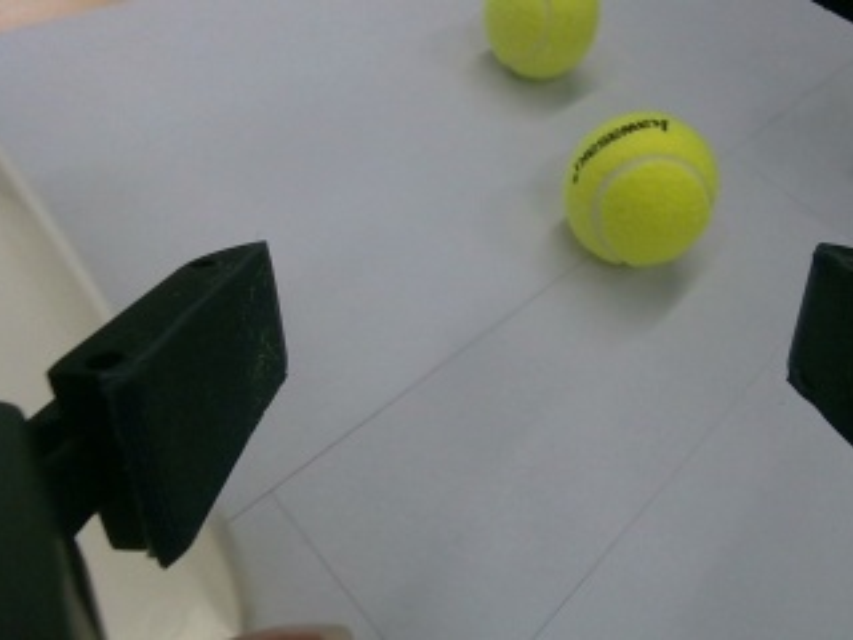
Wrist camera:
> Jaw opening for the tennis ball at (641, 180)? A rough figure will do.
6 centimetres
